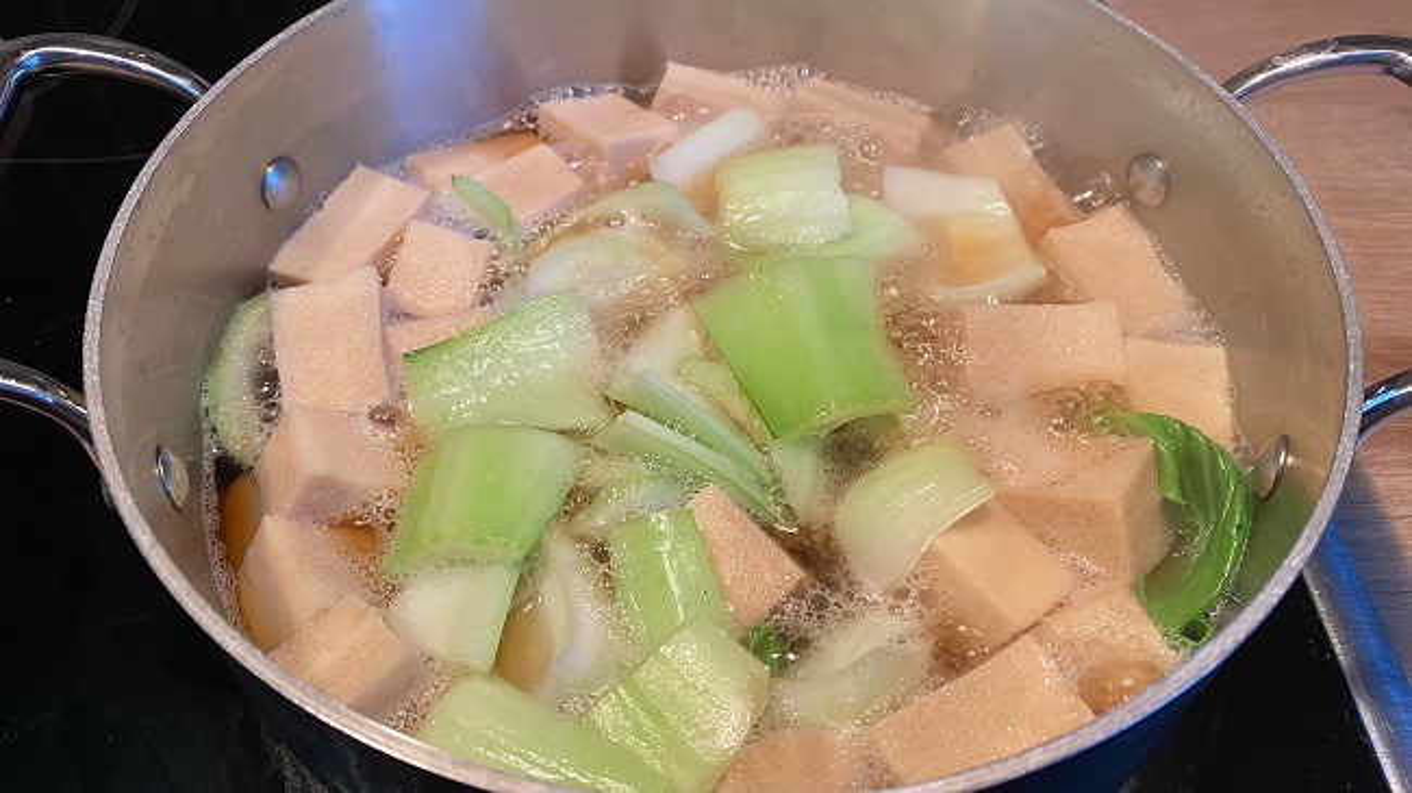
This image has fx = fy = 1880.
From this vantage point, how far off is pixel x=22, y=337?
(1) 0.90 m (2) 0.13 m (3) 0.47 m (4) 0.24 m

3

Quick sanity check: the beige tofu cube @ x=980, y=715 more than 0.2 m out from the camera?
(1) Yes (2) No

1

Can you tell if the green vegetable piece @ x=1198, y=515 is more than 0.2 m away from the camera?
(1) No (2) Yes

2

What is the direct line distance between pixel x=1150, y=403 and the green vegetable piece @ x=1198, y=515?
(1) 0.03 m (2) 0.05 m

1

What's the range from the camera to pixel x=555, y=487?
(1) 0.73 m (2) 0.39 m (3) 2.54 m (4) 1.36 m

2

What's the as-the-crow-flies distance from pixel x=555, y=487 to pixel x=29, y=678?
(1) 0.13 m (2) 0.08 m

1

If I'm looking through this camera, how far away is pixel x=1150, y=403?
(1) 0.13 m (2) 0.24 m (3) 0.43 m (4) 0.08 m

3

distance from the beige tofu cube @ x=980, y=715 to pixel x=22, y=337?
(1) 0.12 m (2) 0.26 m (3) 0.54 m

2

